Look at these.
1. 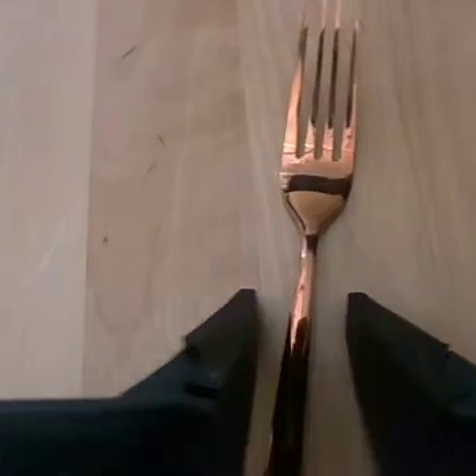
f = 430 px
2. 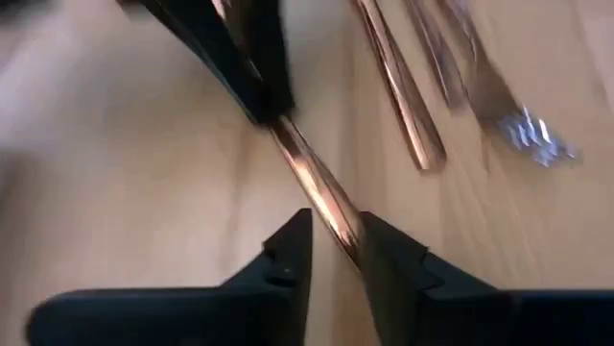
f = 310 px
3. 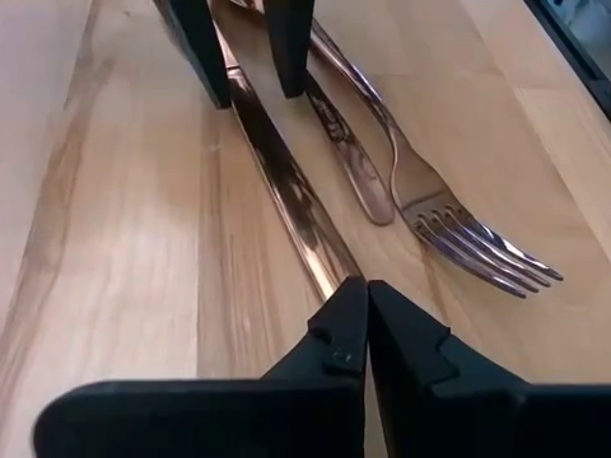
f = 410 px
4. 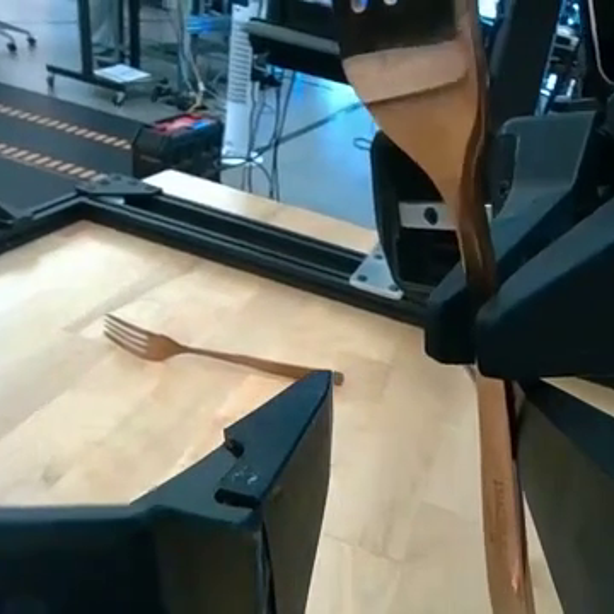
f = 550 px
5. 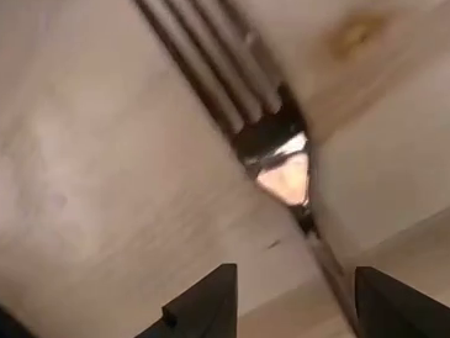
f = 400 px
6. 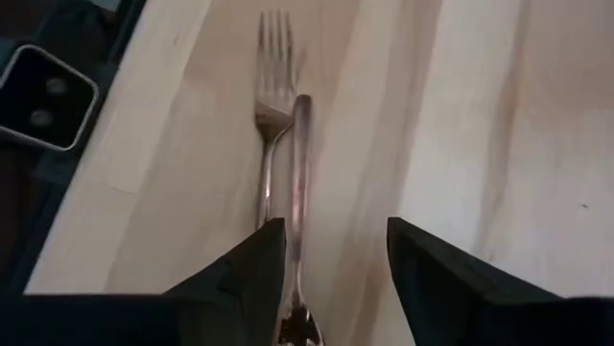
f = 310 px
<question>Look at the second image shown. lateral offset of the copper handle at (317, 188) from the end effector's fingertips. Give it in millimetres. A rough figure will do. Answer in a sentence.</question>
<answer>I'd say 7 mm left.</answer>
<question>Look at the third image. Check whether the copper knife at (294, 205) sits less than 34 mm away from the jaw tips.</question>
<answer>no</answer>
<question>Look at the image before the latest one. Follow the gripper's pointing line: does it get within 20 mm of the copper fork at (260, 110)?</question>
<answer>no</answer>
